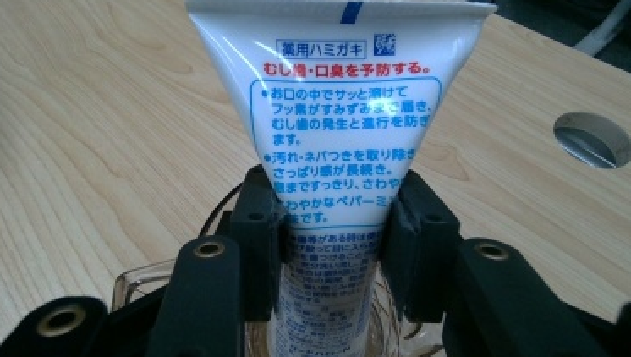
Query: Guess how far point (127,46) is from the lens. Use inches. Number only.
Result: 12.1
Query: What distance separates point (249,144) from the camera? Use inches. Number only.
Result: 9.9
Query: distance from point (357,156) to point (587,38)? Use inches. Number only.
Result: 64.0
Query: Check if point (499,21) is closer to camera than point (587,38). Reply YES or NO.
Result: YES.
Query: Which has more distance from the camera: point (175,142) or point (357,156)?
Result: point (175,142)
